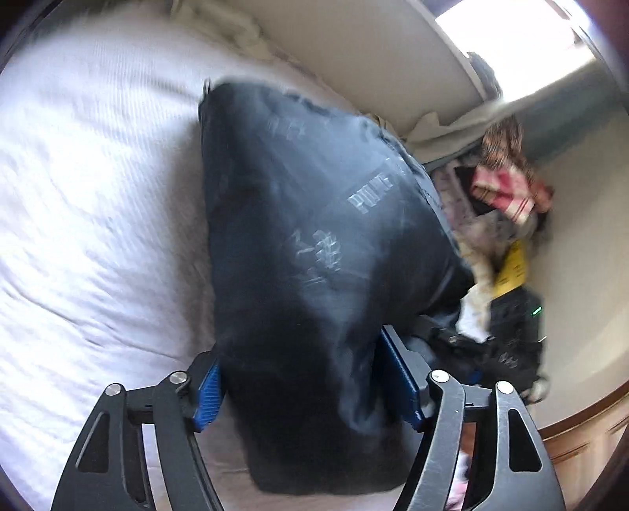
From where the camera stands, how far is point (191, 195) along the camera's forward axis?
0.216 meters

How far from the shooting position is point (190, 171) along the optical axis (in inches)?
8.91

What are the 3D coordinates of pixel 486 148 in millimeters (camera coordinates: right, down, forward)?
(688, -455, 664)

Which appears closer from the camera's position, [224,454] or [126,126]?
[224,454]

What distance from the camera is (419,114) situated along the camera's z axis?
0.789 m

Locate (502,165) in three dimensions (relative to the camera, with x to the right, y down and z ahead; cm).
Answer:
(71.5, -37.2, 61.9)

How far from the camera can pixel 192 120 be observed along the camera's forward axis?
0.265 m

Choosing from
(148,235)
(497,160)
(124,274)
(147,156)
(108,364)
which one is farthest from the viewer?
(497,160)

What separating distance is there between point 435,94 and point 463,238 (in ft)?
1.970

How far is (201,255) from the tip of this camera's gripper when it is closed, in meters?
0.120

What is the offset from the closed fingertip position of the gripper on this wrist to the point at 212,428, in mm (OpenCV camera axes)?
(-66, 77, 2)

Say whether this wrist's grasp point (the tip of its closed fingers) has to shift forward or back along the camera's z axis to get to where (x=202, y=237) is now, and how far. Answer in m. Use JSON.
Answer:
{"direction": "forward", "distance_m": 0.074}

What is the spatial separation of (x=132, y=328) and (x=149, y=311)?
19 millimetres

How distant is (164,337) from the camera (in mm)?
146

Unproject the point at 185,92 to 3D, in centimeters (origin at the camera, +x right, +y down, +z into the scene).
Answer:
(-19.7, -28.1, 28.1)

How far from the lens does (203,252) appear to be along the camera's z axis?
0.648 feet

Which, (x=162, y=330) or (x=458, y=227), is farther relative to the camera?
(x=458, y=227)

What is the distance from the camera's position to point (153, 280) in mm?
159

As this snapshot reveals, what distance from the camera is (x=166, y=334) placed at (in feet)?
0.486

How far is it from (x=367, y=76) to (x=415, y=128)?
311mm

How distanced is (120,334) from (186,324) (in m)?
0.052

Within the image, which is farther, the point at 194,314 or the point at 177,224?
the point at 177,224

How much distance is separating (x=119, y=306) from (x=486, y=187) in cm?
98.4

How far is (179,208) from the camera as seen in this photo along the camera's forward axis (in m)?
0.201

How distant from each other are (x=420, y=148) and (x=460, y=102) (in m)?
0.308

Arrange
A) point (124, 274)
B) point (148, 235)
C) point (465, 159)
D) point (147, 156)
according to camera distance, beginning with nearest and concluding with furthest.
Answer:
point (124, 274), point (148, 235), point (147, 156), point (465, 159)

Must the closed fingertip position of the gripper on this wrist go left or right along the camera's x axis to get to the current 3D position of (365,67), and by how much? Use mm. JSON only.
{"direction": "right", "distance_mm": 208}
